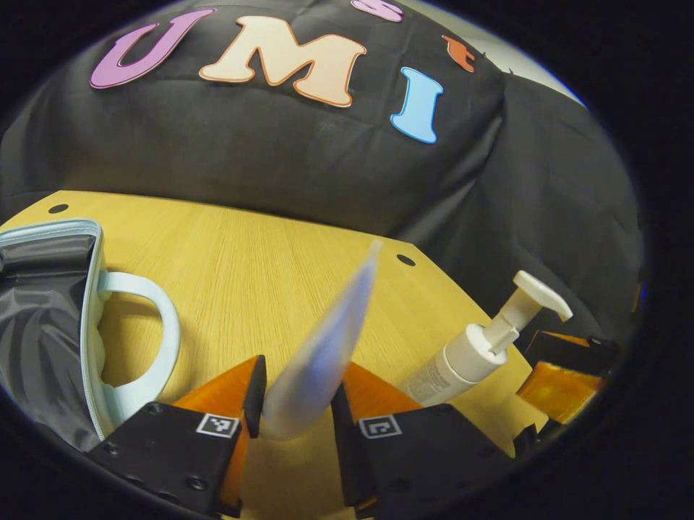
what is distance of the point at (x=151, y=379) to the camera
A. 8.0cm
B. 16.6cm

A.

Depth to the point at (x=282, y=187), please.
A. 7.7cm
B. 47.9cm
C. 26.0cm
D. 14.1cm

B.

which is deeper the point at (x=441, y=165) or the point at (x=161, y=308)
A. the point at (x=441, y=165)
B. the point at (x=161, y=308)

A.

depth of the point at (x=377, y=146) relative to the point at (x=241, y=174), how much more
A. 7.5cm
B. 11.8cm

A.

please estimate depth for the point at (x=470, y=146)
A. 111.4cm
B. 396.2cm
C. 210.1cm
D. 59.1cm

D.

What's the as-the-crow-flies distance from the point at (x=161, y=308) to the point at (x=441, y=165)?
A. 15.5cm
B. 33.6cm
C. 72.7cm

C.

